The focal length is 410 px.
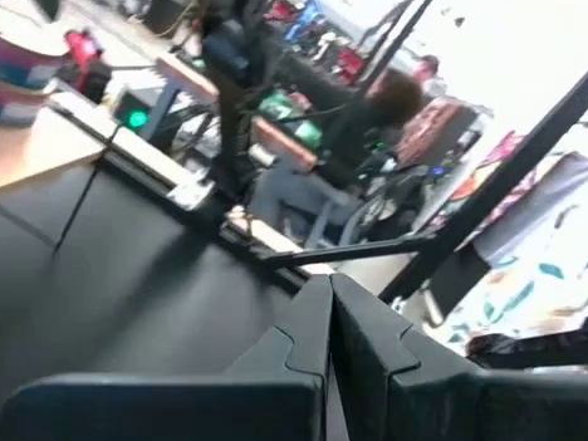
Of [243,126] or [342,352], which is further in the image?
[243,126]

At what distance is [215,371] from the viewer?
499 mm

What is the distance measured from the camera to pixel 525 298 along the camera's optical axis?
2.812m

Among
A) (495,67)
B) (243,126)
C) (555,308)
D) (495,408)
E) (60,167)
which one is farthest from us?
(495,67)

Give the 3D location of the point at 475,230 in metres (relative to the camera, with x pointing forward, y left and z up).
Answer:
(0.693, -0.310, -0.017)

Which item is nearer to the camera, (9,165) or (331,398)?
(9,165)

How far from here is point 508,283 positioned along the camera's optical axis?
120.78 inches

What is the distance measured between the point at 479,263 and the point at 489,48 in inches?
94.60

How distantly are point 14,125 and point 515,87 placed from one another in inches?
191.09

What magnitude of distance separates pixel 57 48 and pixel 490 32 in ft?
16.049

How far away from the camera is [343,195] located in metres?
2.214

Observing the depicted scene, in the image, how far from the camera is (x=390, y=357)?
6.3 cm

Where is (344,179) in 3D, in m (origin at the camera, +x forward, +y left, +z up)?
(2.037, -0.253, 0.207)

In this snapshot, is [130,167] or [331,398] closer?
[331,398]

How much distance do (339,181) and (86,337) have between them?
1.757 m

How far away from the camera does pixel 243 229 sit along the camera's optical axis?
796mm

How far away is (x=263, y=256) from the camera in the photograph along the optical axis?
0.761 meters

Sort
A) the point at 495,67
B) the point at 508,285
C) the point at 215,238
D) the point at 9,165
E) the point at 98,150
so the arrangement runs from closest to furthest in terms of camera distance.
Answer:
the point at 9,165 < the point at 98,150 < the point at 215,238 < the point at 508,285 < the point at 495,67

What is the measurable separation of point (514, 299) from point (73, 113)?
3.017 metres

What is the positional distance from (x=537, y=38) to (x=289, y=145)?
364.2 cm

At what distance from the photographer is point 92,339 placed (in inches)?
17.11

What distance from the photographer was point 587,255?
102.76 inches

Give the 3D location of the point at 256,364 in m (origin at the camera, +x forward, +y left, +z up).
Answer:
(0.060, 0.006, -0.021)
